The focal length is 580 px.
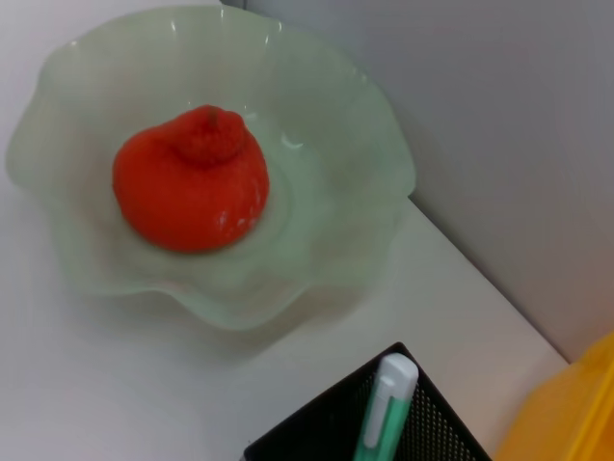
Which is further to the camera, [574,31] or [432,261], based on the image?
[432,261]

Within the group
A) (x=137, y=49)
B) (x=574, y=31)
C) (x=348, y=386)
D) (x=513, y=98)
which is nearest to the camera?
(x=348, y=386)

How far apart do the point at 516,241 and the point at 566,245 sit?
0.033 metres

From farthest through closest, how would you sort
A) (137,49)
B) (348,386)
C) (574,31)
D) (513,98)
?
(137,49)
(513,98)
(574,31)
(348,386)

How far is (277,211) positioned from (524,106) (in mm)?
157

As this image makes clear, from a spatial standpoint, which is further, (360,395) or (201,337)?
(201,337)

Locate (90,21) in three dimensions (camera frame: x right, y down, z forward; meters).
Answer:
(-0.157, -0.151, 0.429)

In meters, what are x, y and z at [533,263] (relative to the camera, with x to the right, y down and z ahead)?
(0.134, 0.020, 0.347)

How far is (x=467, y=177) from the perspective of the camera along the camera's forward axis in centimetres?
36.0

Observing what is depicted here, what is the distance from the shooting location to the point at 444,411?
0.215 m

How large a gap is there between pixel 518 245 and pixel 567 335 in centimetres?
6.2

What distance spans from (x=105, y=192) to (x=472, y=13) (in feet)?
0.742

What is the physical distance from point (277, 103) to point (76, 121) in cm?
13.0

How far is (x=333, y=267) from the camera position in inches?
12.92

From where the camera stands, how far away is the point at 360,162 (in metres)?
0.368

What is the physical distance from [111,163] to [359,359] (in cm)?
18.8

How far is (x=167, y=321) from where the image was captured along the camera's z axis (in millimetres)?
323

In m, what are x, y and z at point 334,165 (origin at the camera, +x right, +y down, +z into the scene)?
(0.018, -0.043, 0.382)

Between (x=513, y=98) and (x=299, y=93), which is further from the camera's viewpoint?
(x=299, y=93)

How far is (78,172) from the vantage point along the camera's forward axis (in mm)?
328

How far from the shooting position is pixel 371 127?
14.46 inches

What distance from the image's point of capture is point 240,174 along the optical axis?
32.3cm

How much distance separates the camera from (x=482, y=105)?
0.328 metres
